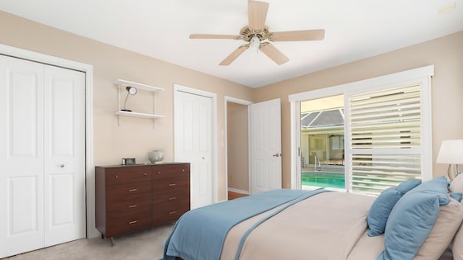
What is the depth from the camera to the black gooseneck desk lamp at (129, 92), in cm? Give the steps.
Opposite edges: (132, 86), (126, 111)
Real size across the view ≈ 36.8 cm
Size in pixels = √((132 − 126)² + (111 − 86)²) = 26 px
Focal length ≈ 230 px
Distance from the camera = focal length × real size ÷ size in pixels = 230 × 36.8 ÷ 26 = 325.5 cm
